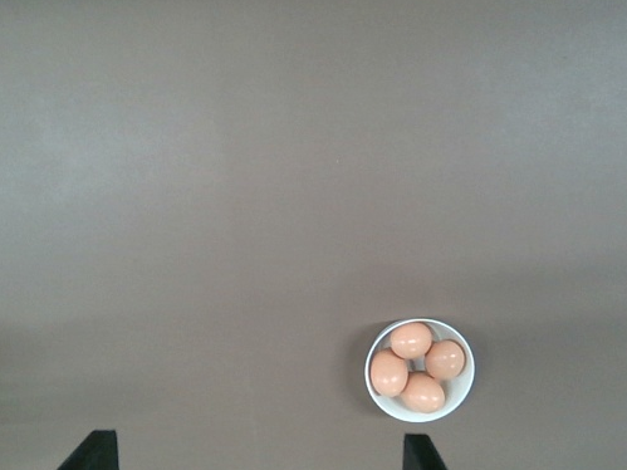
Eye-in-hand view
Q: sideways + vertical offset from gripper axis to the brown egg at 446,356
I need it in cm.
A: Right by 17.7cm / down by 7.9cm
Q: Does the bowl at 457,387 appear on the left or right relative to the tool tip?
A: Right
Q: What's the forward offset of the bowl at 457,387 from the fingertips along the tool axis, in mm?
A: Roughly 364mm
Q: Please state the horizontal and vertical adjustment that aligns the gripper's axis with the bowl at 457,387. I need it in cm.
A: Right by 19.4cm / down by 11.8cm
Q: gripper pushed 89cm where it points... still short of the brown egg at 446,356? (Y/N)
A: N
